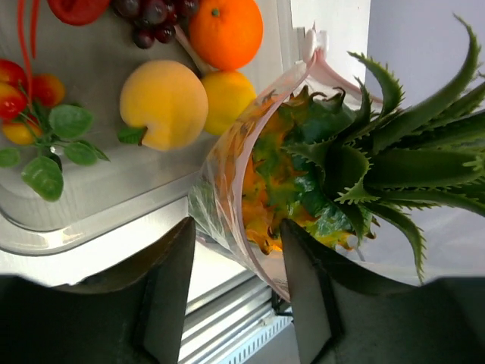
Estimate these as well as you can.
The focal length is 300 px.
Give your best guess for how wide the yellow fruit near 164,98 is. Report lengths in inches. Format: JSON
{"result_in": 2.7}
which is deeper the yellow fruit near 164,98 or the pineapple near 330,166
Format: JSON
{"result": "yellow fruit"}
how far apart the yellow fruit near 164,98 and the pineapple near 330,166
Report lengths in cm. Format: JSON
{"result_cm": 16.2}
